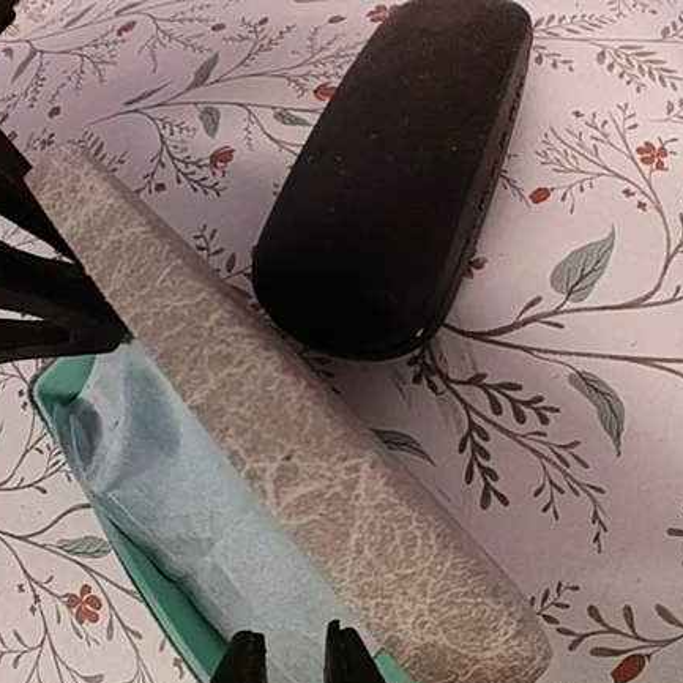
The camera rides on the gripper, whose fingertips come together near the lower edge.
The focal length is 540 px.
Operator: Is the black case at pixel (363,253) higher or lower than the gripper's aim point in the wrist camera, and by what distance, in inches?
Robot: 2.2 up
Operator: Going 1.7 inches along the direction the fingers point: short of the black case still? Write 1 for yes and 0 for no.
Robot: 1
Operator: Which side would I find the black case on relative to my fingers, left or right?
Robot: right
